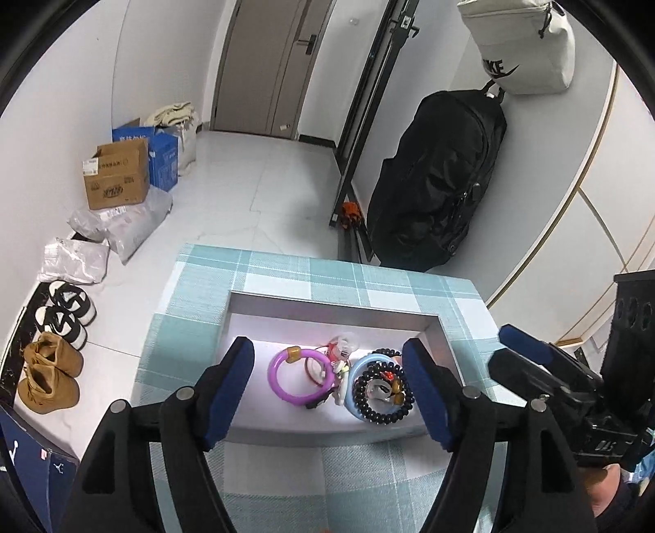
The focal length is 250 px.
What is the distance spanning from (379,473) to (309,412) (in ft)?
0.261

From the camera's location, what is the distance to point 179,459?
43mm

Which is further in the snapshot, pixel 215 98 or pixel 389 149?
pixel 215 98

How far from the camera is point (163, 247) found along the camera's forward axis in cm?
80.9

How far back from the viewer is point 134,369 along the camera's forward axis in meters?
0.495

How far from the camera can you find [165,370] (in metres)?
0.168

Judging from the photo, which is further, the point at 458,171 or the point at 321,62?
the point at 321,62

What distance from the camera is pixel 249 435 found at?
0.124 metres

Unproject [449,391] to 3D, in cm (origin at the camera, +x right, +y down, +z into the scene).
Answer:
(4.2, 3.8, 7.3)

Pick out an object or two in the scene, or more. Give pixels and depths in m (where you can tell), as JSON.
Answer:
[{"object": "open grey box", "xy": [334, 308], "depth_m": 0.193}, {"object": "door", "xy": [269, 61]}, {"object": "blue ring", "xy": [358, 364]}, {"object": "purple bangle", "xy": [283, 383]}, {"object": "black bag", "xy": [438, 176], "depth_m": 0.405}, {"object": "teal plaid tablecloth", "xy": [286, 270], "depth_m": 0.295}]

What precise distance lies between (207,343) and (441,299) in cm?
29.9

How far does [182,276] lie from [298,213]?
102.0cm

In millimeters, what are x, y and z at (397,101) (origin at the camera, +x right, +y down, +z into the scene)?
(312, -779, 876)

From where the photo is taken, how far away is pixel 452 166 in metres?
0.380

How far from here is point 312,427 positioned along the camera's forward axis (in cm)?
17.4

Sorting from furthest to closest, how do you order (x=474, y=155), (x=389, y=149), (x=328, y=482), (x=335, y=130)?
(x=335, y=130) > (x=389, y=149) > (x=474, y=155) > (x=328, y=482)

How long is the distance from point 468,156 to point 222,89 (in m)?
2.325

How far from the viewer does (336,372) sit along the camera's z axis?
0.199 meters
